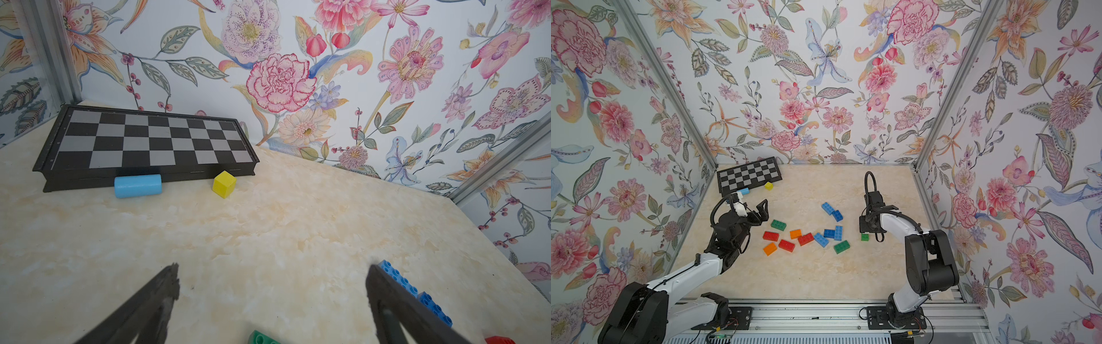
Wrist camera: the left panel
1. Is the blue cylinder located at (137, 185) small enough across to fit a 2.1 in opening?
yep
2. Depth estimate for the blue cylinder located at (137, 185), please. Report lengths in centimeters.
The z-distance from the camera to the blue cylinder located at (137, 185) is 28.1 cm.
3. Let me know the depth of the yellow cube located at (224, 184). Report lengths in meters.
The yellow cube located at (224, 184) is at a depth of 0.334 m.
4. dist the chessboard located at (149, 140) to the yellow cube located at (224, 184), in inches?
The chessboard located at (149, 140) and the yellow cube located at (224, 184) sit about 5.9 in from each other.
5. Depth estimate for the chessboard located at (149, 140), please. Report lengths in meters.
The chessboard located at (149, 140) lies at roughly 0.336 m from the camera.
